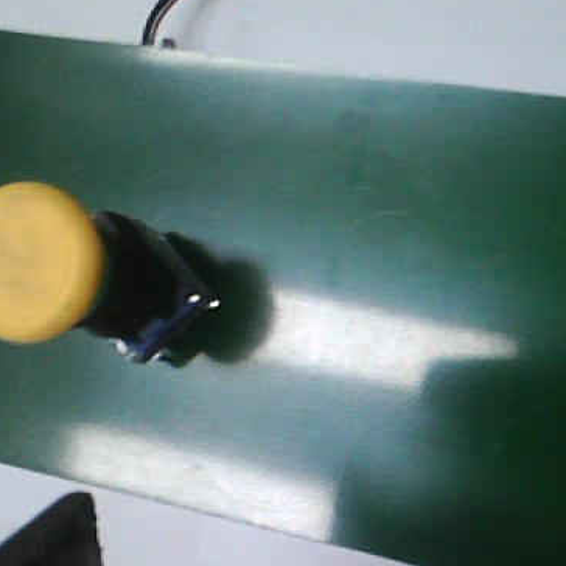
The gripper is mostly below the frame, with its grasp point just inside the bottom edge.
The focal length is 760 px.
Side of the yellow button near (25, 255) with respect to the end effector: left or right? left
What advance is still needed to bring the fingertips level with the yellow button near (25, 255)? 27 mm
